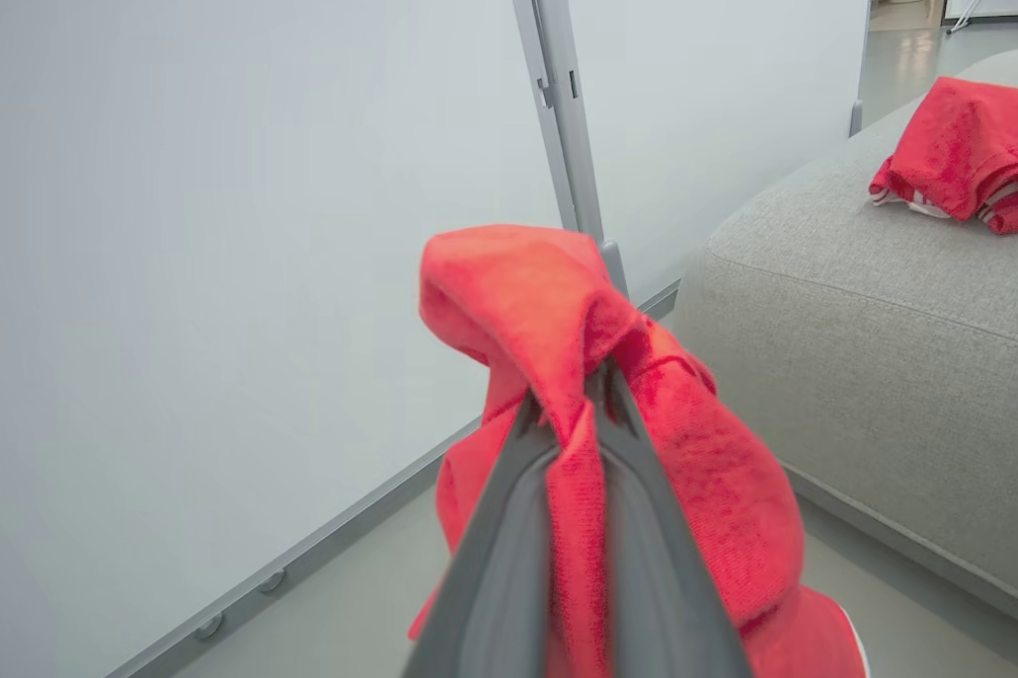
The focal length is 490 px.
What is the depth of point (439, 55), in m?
0.514
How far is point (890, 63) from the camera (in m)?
2.341
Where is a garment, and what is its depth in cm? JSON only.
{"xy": [990, 161], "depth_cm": 34.6}
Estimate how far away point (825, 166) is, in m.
0.555
